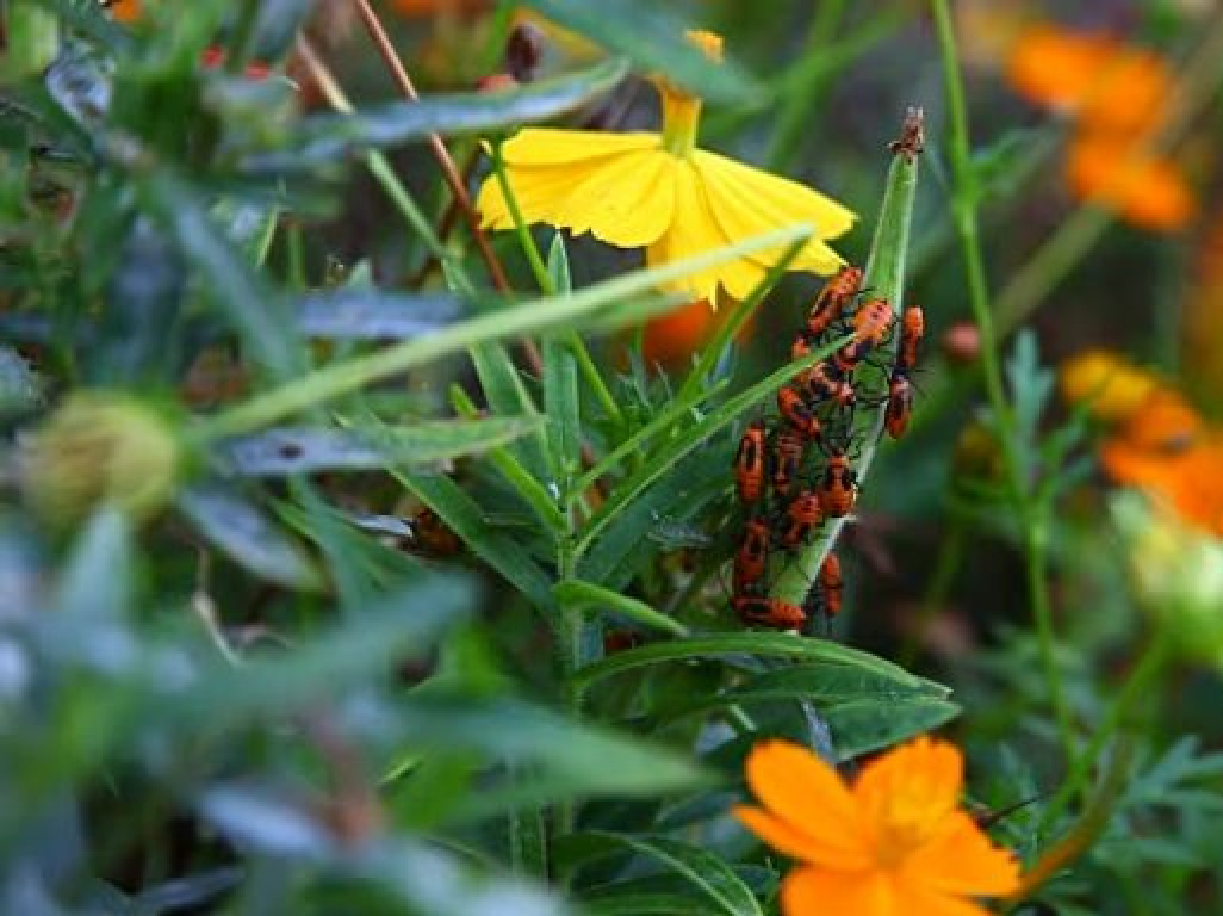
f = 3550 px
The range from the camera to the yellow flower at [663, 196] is 0.48 metres.
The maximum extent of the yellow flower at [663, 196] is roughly 0.05 metres.
